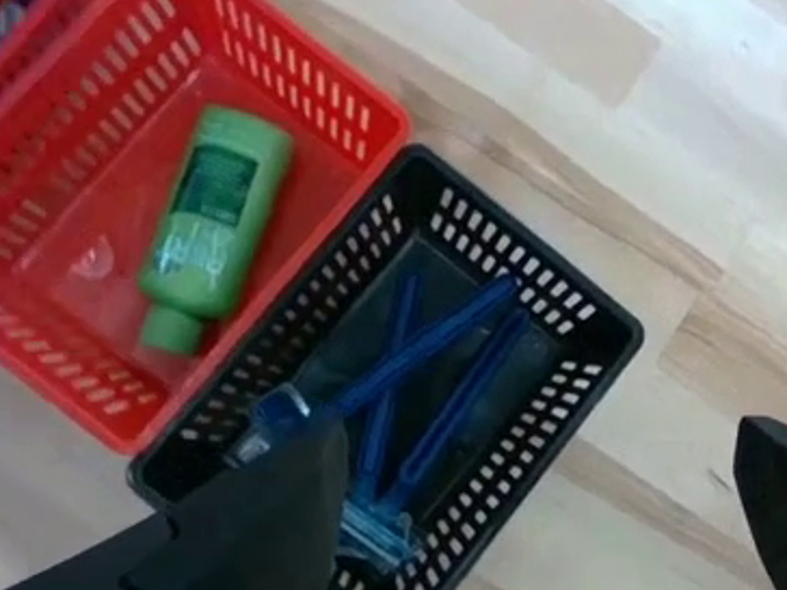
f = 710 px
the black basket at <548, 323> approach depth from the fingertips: 7.3 inches.
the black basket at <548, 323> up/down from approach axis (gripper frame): Down: 1.7 inches.
